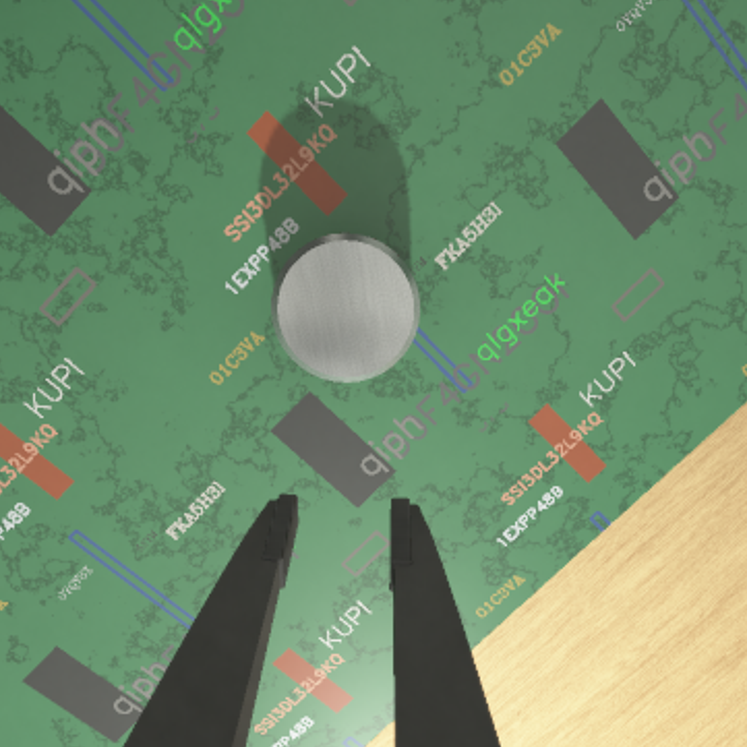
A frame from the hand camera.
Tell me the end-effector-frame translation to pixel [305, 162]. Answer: left by 3.8 cm / up by 6.8 cm / forward by 22.6 cm
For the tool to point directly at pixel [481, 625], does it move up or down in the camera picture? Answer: down
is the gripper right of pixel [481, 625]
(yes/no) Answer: no
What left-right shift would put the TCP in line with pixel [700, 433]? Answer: right by 22.9 cm
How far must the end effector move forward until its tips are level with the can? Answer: 17.4 cm
